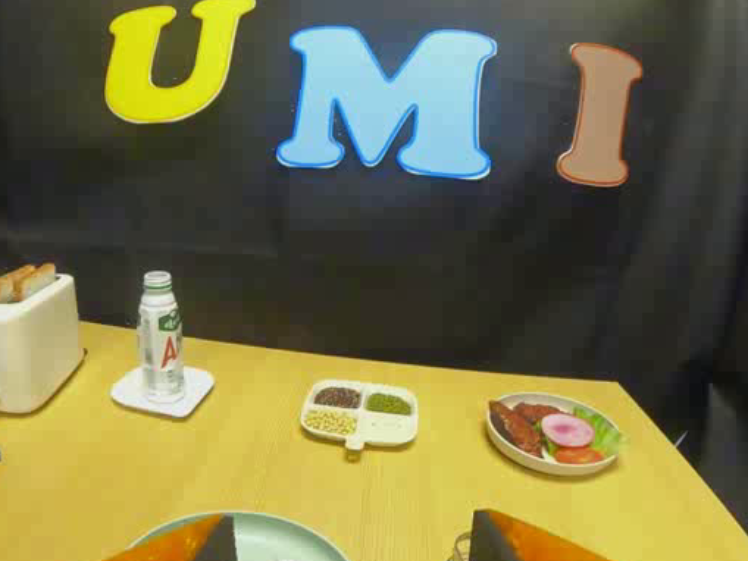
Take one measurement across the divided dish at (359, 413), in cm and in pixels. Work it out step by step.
Physical size ~ 16.0 cm
Opposite edges: (302, 408), (418, 426)
Size in pixels = sqrt((418 - 302)**2 + (426 - 408)**2) = 117 px
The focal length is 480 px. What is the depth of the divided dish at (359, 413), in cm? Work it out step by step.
Depth = focal length * physical size / size in pixels = 480 * 16.0 / 117 = 65.6 cm
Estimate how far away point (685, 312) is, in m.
0.749
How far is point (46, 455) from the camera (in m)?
0.481
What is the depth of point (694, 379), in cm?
78.6
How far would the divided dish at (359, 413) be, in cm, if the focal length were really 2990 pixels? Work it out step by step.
Depth = focal length * physical size / size in pixels = 2990 * 16.0 / 117 = 408.9 cm
